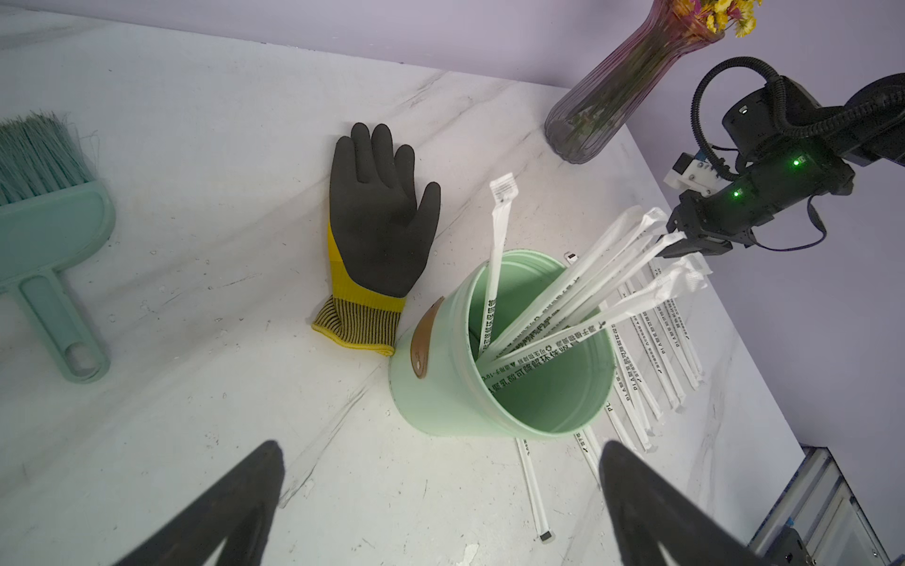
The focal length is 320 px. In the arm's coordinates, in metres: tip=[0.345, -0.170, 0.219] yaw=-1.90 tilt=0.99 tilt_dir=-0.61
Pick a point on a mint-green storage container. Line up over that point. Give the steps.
Mint-green storage container: pixel (448, 403)
Where the gripper would land: (349, 452)
Gap right in the picture ≈ 0.043 m
Gap up in the picture ≈ 0.026 m
Picture right, in the arm's axes = (cos(yaw), sin(yaw)) = (cos(-1.90), sin(-1.90)) = (-0.323, -0.946)
Picture up, in the arm's axes = (-sin(yaw), cos(yaw)) = (0.946, -0.323)
Move = gap right × picture right + gap up × picture up = 0.043 × (-0.323, -0.946) + 0.026 × (0.946, -0.323) = (0.011, -0.049) m
Target = tip + move = (0.345, -0.170) + (0.011, -0.049) = (0.356, -0.219) m
Distance to move = √(0.011² + (-0.049)²) = 0.050 m
Lined up before moving (within 0.02 m)? 0.050 ≥ 0.02, so no
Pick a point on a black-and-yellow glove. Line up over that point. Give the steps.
Black-and-yellow glove: pixel (382, 230)
Where the gripper would land: (349, 452)
Gap right in the picture ≈ 0.004 m
Gap up in the picture ≈ 0.189 m
Picture right, in the arm's axes = (cos(yaw), sin(yaw)) = (cos(-1.90), sin(-1.90)) = (-0.323, -0.946)
Picture up, in the arm's axes = (-sin(yaw), cos(yaw)) = (0.946, -0.323)
Move = gap right × picture right + gap up × picture up = 0.004 × (-0.323, -0.946) + 0.189 × (0.946, -0.323) = (0.178, -0.065) m
Target = tip + move = (0.345, -0.170) + (0.178, -0.065) = (0.523, -0.235) m
Distance to move = √(0.178² + (-0.065)²) = 0.189 m
Lined up before moving (within 0.02 m)? 0.189 ≥ 0.02, so no
